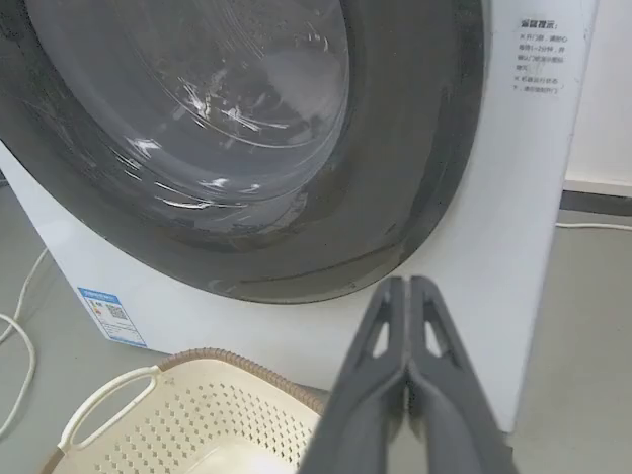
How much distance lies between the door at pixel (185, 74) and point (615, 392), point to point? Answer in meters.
around 0.635 meters
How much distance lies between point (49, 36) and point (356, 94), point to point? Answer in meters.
around 0.308 meters
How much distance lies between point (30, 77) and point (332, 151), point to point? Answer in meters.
around 0.299 meters
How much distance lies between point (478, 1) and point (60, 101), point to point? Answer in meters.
around 0.400 meters
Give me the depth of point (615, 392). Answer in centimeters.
around 60.0 centimeters
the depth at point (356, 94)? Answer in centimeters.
around 33.6 centimeters
